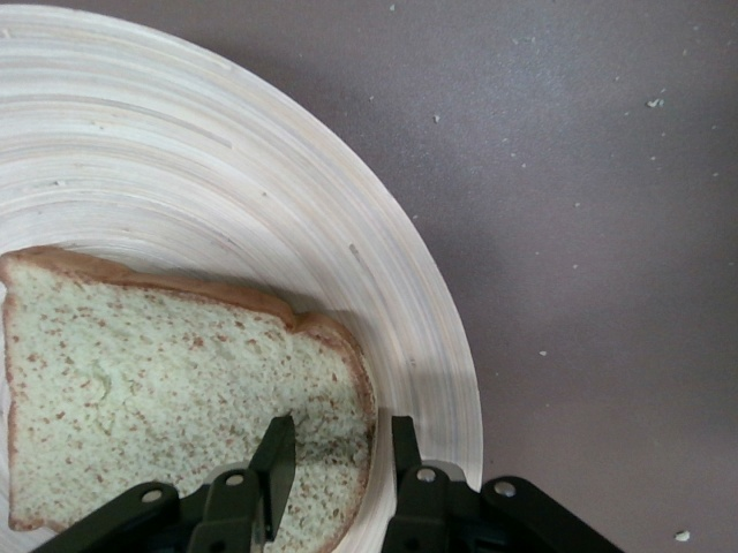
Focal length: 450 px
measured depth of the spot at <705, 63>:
16.6 centimetres
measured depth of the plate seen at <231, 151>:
14.7 centimetres
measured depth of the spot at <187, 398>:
16.0 centimetres
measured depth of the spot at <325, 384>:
15.2 centimetres
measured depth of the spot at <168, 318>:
15.5 centimetres
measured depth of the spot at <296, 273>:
16.1 centimetres
